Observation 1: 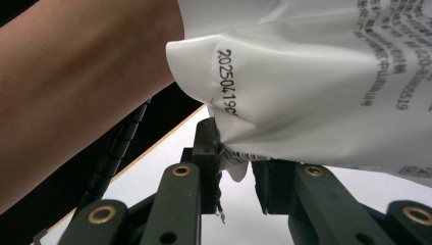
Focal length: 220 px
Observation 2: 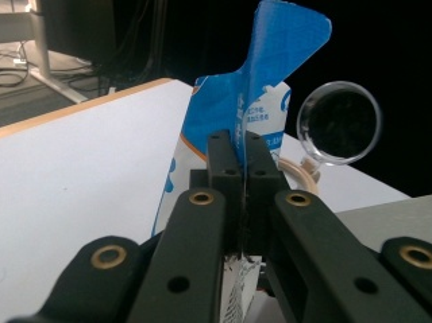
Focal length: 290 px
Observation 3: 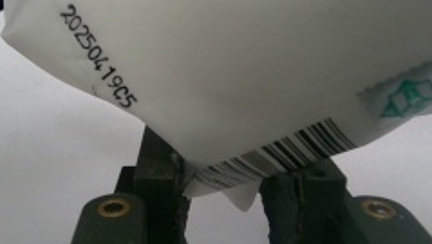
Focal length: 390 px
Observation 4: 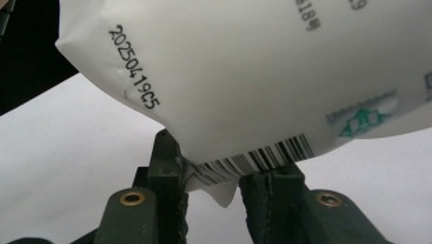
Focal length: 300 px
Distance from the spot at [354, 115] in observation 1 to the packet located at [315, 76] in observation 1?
About 1.9 cm.
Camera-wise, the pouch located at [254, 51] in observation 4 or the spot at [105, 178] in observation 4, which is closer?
The pouch located at [254, 51] in observation 4.
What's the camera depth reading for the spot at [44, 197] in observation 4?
About 21.6 cm.
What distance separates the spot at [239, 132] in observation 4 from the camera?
About 7.6 cm.
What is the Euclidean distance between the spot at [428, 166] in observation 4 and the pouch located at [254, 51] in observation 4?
About 17.1 cm.
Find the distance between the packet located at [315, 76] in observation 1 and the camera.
About 6.3 cm.
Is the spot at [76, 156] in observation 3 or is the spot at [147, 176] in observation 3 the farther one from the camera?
The spot at [76, 156] in observation 3.
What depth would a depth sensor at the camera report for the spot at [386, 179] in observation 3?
About 16.0 cm.
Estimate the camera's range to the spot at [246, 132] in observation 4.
About 7.6 cm.
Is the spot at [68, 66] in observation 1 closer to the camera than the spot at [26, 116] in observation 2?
Yes.
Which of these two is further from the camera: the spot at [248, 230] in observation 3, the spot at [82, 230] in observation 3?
The spot at [248, 230] in observation 3.
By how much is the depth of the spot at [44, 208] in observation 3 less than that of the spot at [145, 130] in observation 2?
28.7 cm.
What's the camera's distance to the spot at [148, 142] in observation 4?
About 24.7 cm.
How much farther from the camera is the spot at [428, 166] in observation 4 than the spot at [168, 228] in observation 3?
10.5 cm.
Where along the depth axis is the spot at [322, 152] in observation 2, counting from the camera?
About 30.1 cm.
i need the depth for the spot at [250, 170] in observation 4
About 8.3 cm.
